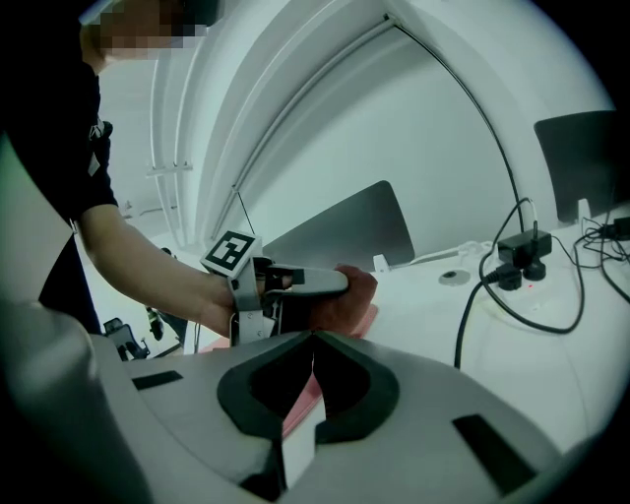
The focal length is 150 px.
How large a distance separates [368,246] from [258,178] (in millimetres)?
1105

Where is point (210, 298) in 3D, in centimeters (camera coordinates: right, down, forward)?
(-12.7, 5.2, 15.5)

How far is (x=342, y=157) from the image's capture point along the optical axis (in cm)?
64.5

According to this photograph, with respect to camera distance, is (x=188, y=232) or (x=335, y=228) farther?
(x=188, y=232)

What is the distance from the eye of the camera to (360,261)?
484mm

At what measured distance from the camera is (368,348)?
0.077 metres

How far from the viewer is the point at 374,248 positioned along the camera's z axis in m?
0.438

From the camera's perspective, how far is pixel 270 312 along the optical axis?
169 millimetres

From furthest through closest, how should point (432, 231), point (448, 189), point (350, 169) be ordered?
1. point (350, 169)
2. point (432, 231)
3. point (448, 189)

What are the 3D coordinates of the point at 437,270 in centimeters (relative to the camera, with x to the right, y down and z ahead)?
(29.3, 3.5, 30.0)

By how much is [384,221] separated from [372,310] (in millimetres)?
245

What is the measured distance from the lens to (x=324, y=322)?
0.599ft

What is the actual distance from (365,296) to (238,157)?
1382mm

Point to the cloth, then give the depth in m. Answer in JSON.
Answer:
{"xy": [353, 304], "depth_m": 0.186}

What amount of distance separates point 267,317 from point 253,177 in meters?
1.332

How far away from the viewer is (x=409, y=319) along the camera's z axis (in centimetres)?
21.4

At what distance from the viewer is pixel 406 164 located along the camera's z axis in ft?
1.613

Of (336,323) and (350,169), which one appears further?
(350,169)
